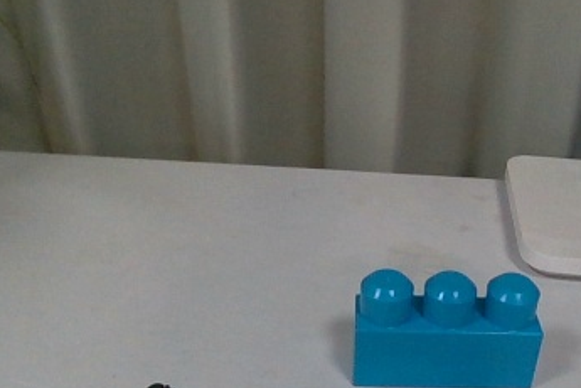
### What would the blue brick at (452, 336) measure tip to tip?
around 95mm

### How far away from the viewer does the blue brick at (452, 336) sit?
around 338mm

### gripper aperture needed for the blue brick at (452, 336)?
around 61mm

